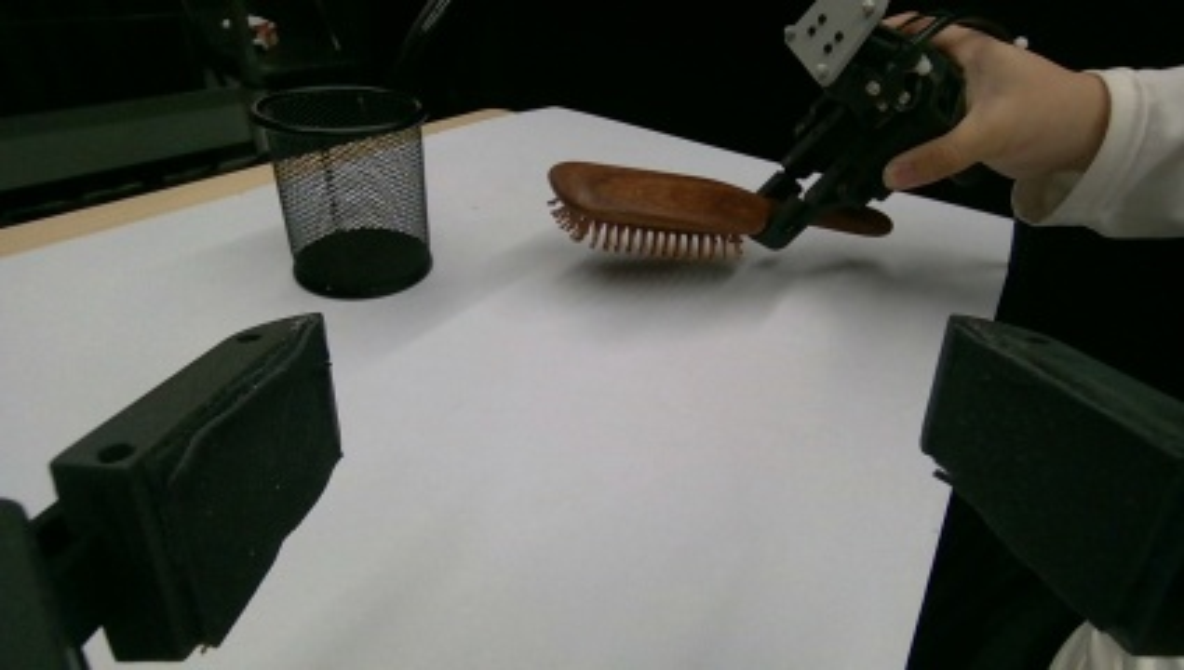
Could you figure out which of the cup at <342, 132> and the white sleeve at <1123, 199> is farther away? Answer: white sleeve
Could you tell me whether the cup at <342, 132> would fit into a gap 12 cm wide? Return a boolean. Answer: true
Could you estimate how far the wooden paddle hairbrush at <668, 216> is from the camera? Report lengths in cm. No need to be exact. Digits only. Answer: 37
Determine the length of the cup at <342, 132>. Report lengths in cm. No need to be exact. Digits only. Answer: 12
